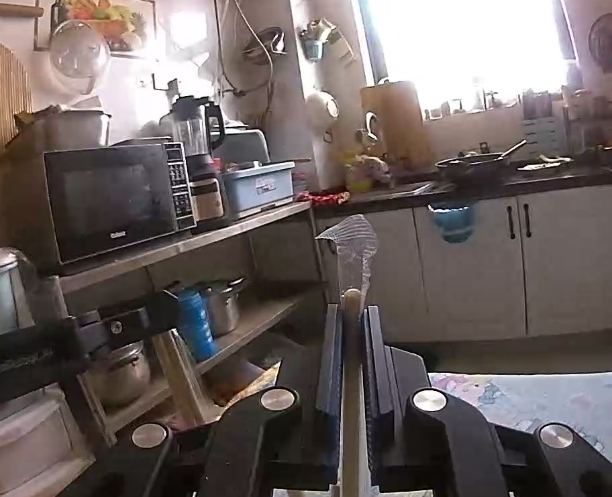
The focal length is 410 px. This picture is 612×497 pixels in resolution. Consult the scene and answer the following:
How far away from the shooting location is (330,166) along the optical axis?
2.112m

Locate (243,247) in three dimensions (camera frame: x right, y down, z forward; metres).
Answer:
(-0.294, -0.005, 1.942)

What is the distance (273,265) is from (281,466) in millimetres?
1865

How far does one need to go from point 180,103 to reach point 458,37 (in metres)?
1.516

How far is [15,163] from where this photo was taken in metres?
0.901

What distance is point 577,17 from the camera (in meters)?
1.446

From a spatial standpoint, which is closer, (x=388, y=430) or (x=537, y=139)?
(x=388, y=430)

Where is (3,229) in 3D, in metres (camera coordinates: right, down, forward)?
(-0.879, -0.036, 0.951)

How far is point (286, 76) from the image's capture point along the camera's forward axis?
1.947m

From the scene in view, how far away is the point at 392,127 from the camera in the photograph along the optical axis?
202.8 centimetres

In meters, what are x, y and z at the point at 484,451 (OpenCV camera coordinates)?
(0.031, 0.037, 0.063)

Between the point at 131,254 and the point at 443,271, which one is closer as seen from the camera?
the point at 131,254

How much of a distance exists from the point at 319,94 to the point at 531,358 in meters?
1.578

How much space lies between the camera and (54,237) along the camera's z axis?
81.1 centimetres

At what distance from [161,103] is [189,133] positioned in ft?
1.341

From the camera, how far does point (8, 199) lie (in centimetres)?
94.8

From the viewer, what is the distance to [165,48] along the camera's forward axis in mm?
1535

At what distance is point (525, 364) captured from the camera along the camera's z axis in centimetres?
135.4

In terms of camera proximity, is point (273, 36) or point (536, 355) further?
point (273, 36)

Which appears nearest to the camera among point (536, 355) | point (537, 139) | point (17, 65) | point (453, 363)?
point (17, 65)

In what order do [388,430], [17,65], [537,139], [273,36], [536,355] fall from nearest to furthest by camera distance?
[388,430]
[17,65]
[536,355]
[537,139]
[273,36]

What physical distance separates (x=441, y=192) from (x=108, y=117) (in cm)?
118.8

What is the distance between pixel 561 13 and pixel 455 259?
1.430 m
